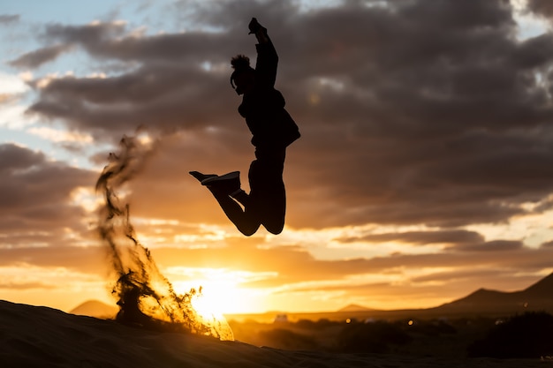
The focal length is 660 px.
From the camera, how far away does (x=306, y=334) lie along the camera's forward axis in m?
39.2

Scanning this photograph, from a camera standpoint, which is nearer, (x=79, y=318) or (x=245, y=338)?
(x=79, y=318)

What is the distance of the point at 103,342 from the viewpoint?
763 cm

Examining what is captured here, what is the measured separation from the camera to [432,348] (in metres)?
27.4

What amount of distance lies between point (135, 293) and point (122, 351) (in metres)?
2.33

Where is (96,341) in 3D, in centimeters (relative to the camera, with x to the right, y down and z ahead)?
(-208, 182, 766)

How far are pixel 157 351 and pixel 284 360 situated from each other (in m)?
1.86

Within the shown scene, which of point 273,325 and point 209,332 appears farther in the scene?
point 273,325

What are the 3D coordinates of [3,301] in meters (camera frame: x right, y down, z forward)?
(-3.47, 1.49, 8.41)

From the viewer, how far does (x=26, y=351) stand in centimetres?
645

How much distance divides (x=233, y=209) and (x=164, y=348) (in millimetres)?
1879

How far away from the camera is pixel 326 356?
31.9 feet

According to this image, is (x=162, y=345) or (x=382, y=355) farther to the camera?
(x=382, y=355)

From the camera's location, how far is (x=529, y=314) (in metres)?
24.2

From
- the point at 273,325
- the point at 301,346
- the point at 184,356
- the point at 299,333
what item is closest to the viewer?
the point at 184,356

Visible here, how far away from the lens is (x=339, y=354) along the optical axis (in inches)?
404

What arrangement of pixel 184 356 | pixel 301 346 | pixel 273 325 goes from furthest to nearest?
1. pixel 273 325
2. pixel 301 346
3. pixel 184 356

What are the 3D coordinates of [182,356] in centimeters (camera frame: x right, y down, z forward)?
(-111, 204, 779)

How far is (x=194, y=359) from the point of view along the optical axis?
7.82 meters

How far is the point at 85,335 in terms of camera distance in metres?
7.80

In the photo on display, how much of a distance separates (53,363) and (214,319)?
4.23m

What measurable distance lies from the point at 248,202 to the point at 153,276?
2.78 m

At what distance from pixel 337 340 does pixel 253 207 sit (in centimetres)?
2559
